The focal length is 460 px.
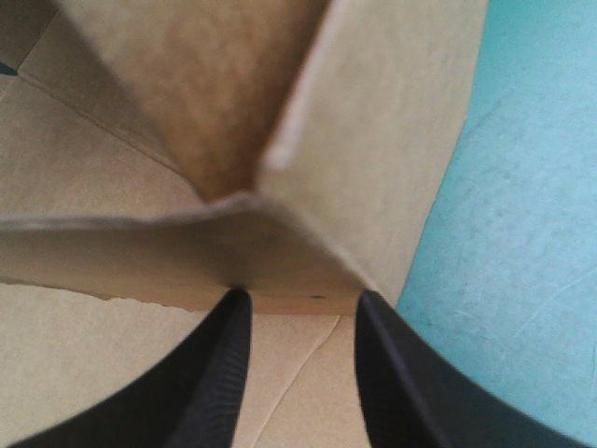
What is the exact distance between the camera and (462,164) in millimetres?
220

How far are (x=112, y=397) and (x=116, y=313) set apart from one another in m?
0.192

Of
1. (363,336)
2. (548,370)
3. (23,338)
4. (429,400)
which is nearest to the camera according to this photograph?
(429,400)

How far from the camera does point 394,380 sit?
0.082 m

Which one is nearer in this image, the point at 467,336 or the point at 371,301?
the point at 371,301

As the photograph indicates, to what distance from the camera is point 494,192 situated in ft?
0.696

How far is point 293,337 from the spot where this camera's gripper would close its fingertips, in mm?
98

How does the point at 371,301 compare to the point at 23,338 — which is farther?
the point at 23,338

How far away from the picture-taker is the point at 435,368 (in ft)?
0.273

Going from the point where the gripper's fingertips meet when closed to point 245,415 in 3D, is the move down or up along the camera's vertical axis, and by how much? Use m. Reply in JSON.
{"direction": "down", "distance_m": 0.066}

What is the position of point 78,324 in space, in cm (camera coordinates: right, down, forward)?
(-12.0, 6.7, 25.4)

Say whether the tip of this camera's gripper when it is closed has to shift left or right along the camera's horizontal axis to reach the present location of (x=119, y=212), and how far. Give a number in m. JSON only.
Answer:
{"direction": "left", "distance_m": 0.111}

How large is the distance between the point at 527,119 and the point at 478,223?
55 millimetres

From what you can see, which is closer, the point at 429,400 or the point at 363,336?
the point at 429,400

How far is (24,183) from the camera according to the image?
1.038 ft

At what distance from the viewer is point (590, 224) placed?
7.81 inches

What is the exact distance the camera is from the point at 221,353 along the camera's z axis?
0.287 feet

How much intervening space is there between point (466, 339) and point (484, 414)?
14.0 centimetres

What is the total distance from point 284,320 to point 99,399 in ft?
0.354

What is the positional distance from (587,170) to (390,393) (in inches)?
6.70

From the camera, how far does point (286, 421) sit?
8.14 inches

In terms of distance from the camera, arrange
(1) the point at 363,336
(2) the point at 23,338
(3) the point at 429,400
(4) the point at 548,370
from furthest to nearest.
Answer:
(2) the point at 23,338, (4) the point at 548,370, (1) the point at 363,336, (3) the point at 429,400

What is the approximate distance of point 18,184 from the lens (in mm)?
318

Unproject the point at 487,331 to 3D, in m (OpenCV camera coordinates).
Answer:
(0.080, 0.055, 0.197)

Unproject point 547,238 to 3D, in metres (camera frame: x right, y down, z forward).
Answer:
(0.108, 0.016, 0.201)

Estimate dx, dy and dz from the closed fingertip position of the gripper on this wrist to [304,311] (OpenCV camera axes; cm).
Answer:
(0.2, 1.6, 8.2)

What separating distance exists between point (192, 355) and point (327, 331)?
5.25 inches
